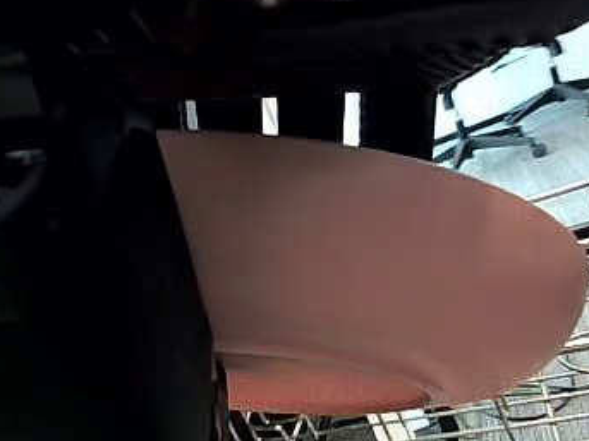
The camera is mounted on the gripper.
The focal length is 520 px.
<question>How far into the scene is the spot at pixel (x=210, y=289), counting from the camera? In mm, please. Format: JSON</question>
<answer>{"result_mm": 87}</answer>
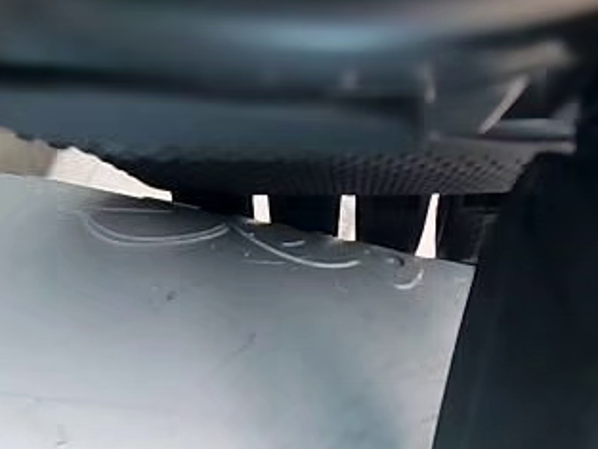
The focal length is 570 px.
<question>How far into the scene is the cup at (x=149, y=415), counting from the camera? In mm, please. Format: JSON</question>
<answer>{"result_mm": 79}</answer>
